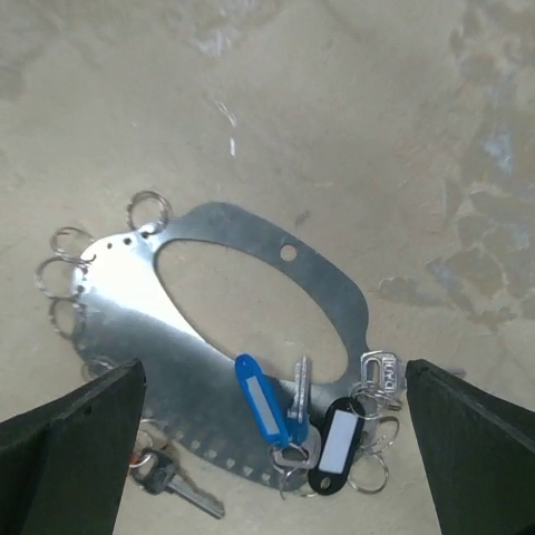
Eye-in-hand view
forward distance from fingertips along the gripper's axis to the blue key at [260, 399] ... 3 cm.
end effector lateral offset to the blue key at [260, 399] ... Left: 1 cm.
